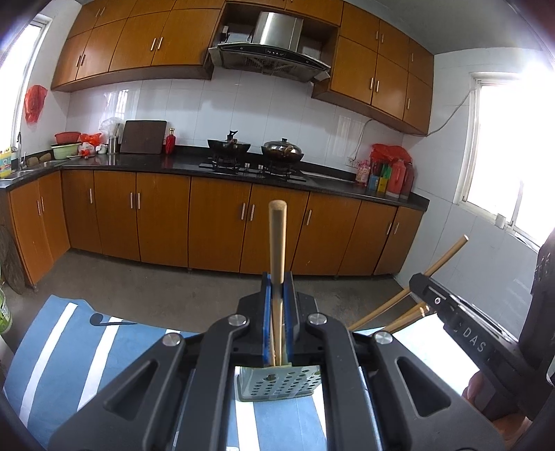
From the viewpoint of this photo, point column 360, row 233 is 1.59 metres away.
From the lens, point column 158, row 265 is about 1.46 metres away.
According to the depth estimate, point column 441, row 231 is 1.43 metres from the camera.
